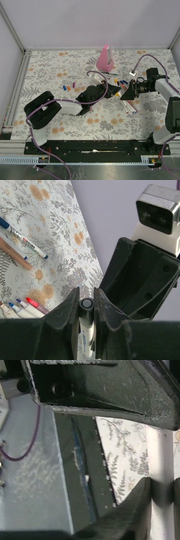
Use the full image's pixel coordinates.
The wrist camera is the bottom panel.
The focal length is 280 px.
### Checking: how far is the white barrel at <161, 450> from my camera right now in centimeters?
The camera is 12.9 cm from the white barrel at <161, 450>.

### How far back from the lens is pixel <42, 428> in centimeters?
Close to 65.4 cm.

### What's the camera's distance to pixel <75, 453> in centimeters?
It's 50.8 cm away.

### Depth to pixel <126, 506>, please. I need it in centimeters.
Depth: 10.1 cm.

